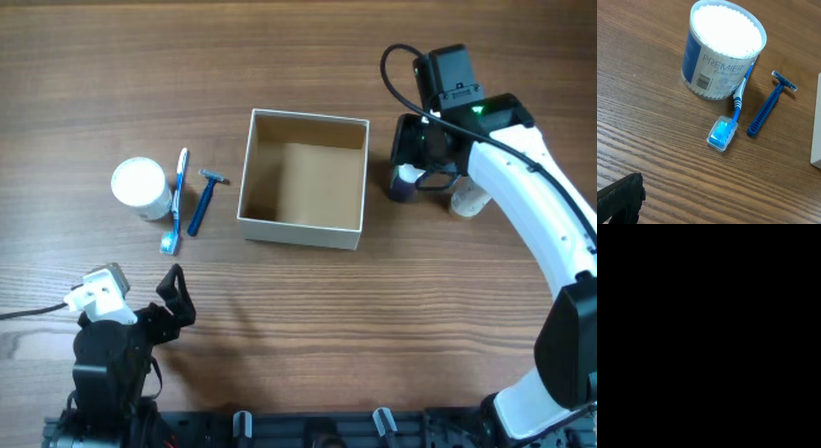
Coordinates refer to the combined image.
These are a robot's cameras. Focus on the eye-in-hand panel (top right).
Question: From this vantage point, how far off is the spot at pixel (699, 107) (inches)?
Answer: 9.4 in.

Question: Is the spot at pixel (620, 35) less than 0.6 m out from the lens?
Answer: Yes.

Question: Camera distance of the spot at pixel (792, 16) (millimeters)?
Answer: 425 mm.

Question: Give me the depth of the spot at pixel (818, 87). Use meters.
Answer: 0.309 m.

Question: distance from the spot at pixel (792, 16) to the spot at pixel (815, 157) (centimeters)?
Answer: 33.7 cm.

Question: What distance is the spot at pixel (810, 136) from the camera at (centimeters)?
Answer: 25.7 cm.

